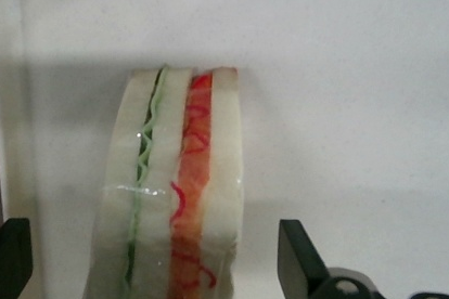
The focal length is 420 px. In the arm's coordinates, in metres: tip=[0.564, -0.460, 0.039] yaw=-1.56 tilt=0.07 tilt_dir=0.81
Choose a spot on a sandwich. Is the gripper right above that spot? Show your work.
Sandwich: pixel (170, 193)
Spot straight below the gripper: (158, 225)
Error right in the image ~ 0.008 m
Error up in the image ~ 0.026 m
Image right, in the arm's axes = (cos(yaw), sin(yaw)) = (cos(-1.56), sin(-1.56)) = (0.011, -1.000)
Image up, in the arm's axes = (-sin(yaw), cos(yaw)) = (1.000, 0.011)
Move = error right * image right + error up * image up = 0.008 * (0.011, -1.000) + 0.026 * (1.000, 0.011) = (0.026, -0.008) m
Goal = tip + move = (0.564, -0.460) + (0.026, -0.008) = (0.590, -0.468) m
Distance to move = sqrt(0.026**2 + (-0.008)**2) = 0.027 m
Lined up (within 0.02 m)? 0.027 >= 0.02, so no
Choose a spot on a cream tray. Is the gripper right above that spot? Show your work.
Cream tray: pixel (382, 42)
Spot straight below the gripper: (158, 225)
Error right in the image ~ 0.096 m
Error up in the image ~ 0.071 m
Image right, in the arm's axes = (cos(yaw), sin(yaw)) = (cos(-1.56), sin(-1.56)) = (0.011, -1.000)
Image up, in the arm's axes = (-sin(yaw), cos(yaw)) = (1.000, 0.011)
Move = error right * image right + error up * image up = 0.096 * (0.011, -1.000) + 0.071 * (1.000, 0.011) = (0.072, -0.095) m
Goal = tip + move = (0.564, -0.460) + (0.072, -0.095) = (0.636, -0.555) m
Distance to move = sqrt(0.072**2 + (-0.095)**2) = 0.119 m
Lined up (within 0.02 m)? 0.119 >= 0.02, so no
